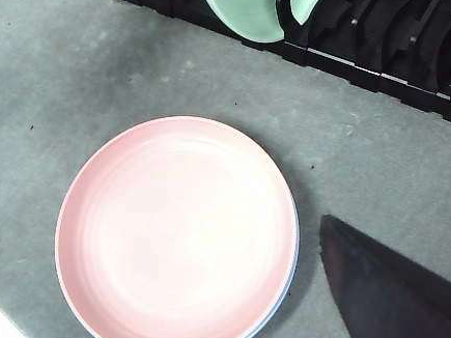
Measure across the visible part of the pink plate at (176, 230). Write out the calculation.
True span ~ 19.8 cm
Opposite edges: (56, 241), (297, 241)
Span in pixels = 297 - 56 = 241 px
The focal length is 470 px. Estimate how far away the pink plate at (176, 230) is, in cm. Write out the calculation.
Distance from the camera = focal length * true span / span in pixels = 470 * 19.8 / 241 = 38.6 cm
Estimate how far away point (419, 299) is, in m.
0.082
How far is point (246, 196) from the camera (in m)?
0.397
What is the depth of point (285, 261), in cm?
34.8
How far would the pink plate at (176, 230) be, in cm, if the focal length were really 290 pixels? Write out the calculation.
Distance from the camera = focal length * true span / span in pixels = 290 * 19.8 / 241 = 23.8 cm
